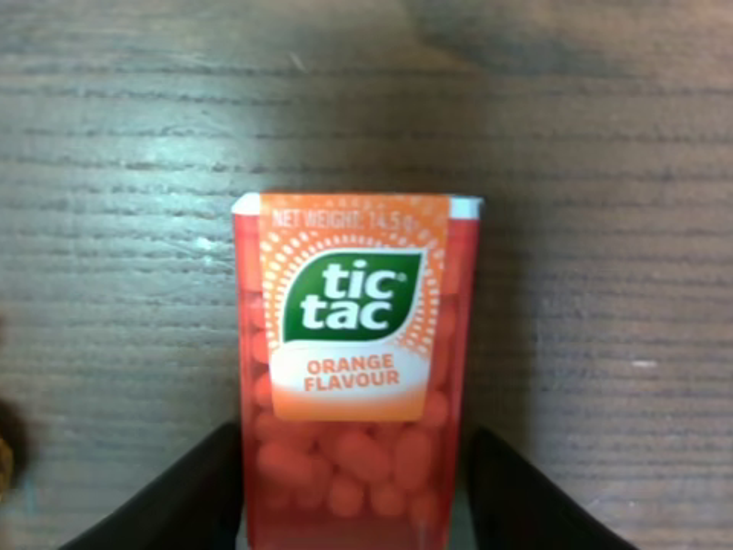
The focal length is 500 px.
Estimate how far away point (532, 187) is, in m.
0.09
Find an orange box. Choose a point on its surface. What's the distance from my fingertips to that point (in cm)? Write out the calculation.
Where the fingertips would meet: at (347, 459), depth ≈ 9.6 cm
Orange box: at (355, 260), depth ≈ 7.5 cm
Forward = object depth − fingertip depth = 7.5 − 9.6 = -2.1 cm
Right of the fingertips ≈ 0.1 cm
Down from the fingertips ≈ -3.8 cm
Total distance = √(forward² + right² + down²) = √((-2.1)² + 0.1² + (-3.8)²) = 4.3 cm
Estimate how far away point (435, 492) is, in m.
0.08
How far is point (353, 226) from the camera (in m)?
0.07
